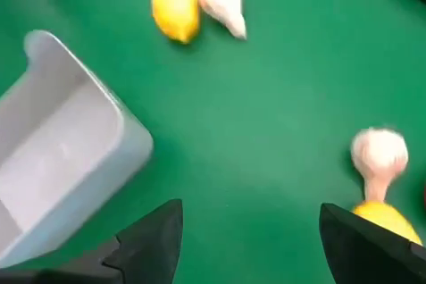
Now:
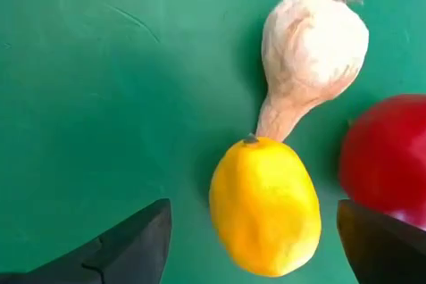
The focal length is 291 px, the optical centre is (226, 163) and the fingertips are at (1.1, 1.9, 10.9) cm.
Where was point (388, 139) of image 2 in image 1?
out of view
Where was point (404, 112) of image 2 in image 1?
out of view
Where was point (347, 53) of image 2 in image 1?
[392, 151]
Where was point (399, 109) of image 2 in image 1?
out of view
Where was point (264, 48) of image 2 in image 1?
[353, 159]
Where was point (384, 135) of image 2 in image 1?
out of view
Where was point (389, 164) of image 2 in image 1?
out of view
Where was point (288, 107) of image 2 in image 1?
[377, 183]
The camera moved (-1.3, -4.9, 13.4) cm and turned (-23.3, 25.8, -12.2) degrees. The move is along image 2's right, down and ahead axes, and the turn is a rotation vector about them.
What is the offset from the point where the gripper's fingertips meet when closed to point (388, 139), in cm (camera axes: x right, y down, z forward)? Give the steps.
Same point in image 1: out of view, so can't triangulate
Depth ≈ 12.9 cm
Right of the camera = (x - centre x) · depth / focal length = (388 - 226) · 12.9 / 291 = 7.2 cm
Down from the camera = (y - centre y) · depth / focal length = (139 - 163) · 12.9 / 291 = -1.1 cm
Offset = (right, down, depth) - fingertips = (7.2, -1.1, 12.9) - (1.1, 1.9, 10.9) = (6.1, -3.0, 2.0) cm
If I closed now, would that point be between the fingertips? no
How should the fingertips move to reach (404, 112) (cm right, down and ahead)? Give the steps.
Same point in image 1: out of view, so can't triangulate
Depth ≈ 13.1 cm
Right of the camera = (x - centre x) · depth / focal length = (404 - 226) · 13.1 / 291 = 8.0 cm
Down from the camera = (y - centre y) · depth / focal length = (112 - 163) · 13.1 / 291 = -2.3 cm
Offset = (right, down, depth) - fingertips = (8.0, -2.3, 13.1) - (1.1, 1.9, 10.9) = (6.9, -4.2, 2.2) cm
If I closed now, would that point be between the fingertips? no
